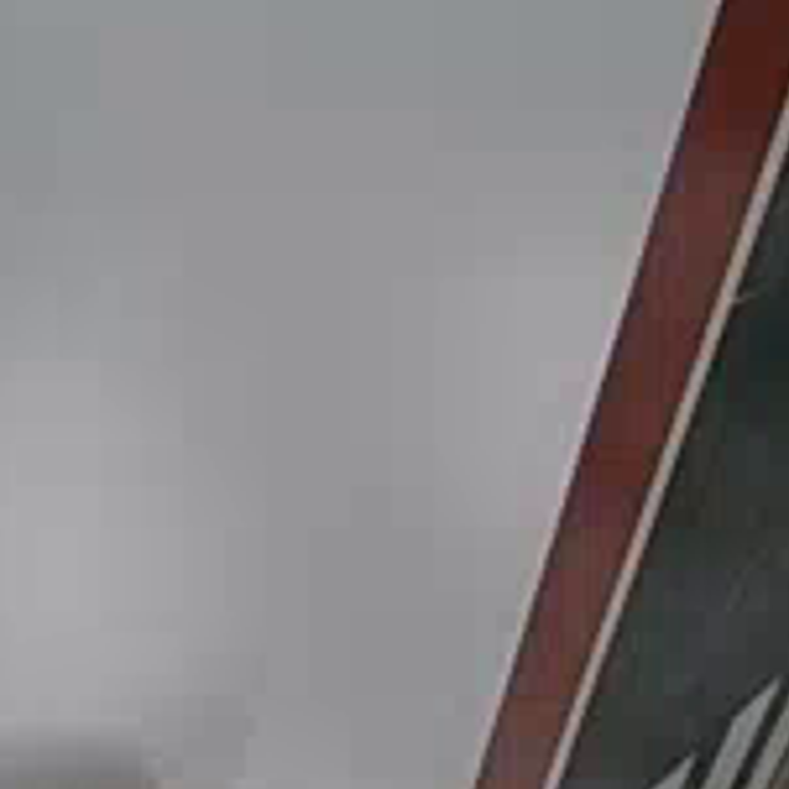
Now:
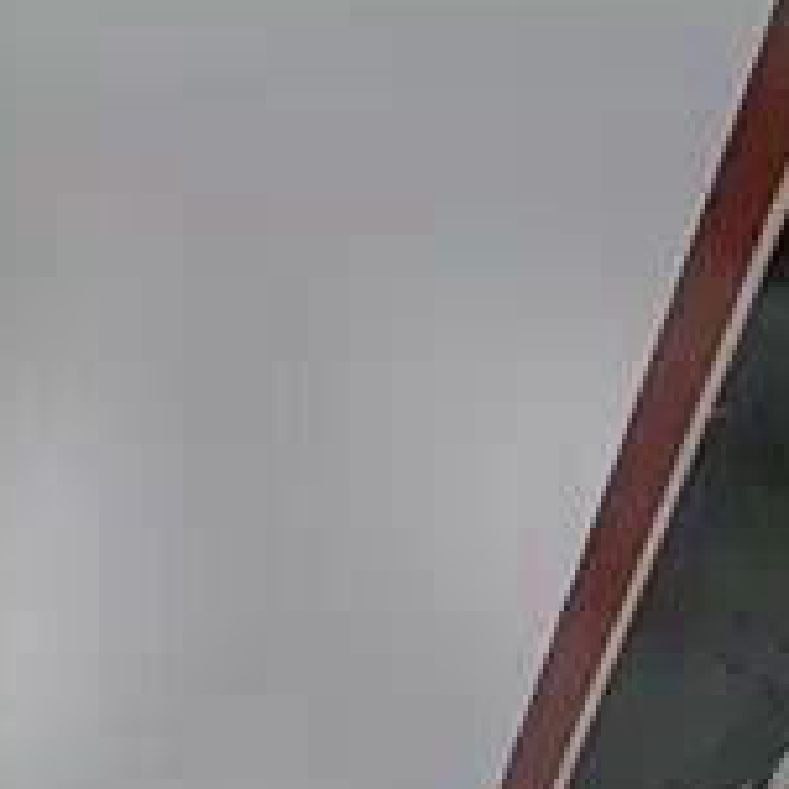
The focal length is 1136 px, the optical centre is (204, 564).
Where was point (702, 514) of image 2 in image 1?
[726, 406]
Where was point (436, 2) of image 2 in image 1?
out of view
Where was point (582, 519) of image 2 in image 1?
[599, 348]
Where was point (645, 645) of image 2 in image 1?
[670, 541]
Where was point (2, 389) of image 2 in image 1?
out of view
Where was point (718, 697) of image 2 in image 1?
[745, 593]
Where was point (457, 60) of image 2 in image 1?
out of view
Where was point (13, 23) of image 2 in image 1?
out of view
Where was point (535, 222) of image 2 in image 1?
out of view
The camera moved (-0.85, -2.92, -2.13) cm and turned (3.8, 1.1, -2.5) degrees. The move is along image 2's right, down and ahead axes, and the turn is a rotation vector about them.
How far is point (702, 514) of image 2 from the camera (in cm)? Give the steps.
Same point in image 1: (726, 406)
Lens distortion: small
Without the rotation = (726, 406) rotated by (-3.8, -1.1, 2.5) degrees = (701, 505)
Disparity in y = 505 - 514 = -9 px, too small to triangulate
Depth by eye ~ 308.4 cm
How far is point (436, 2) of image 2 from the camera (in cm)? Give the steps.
Same point in image 1: out of view, so can't triangulate
Depth by eye ~ 26.1 cm
